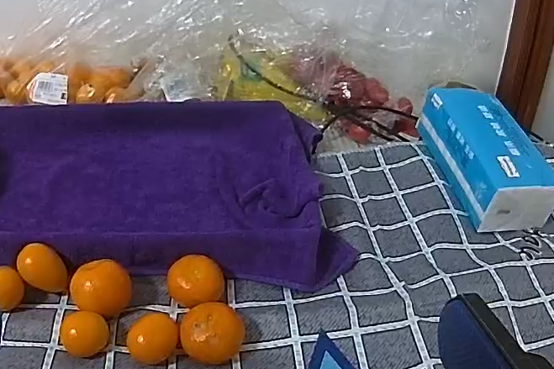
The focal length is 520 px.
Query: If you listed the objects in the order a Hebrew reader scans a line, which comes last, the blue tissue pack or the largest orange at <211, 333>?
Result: the largest orange
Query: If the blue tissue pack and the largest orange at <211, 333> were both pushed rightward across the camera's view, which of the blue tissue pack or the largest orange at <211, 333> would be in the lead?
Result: the blue tissue pack
